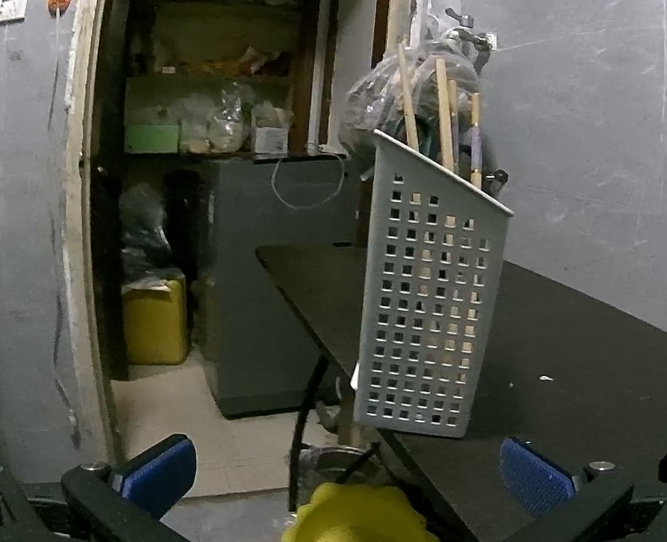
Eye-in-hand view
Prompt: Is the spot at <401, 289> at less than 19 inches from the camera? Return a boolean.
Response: true

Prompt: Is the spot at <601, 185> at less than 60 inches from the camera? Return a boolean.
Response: true

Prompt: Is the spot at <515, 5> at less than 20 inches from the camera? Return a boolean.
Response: false

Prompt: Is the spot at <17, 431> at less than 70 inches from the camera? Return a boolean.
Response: true

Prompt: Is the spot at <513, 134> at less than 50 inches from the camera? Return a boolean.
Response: true

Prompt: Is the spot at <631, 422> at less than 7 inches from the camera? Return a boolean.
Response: false

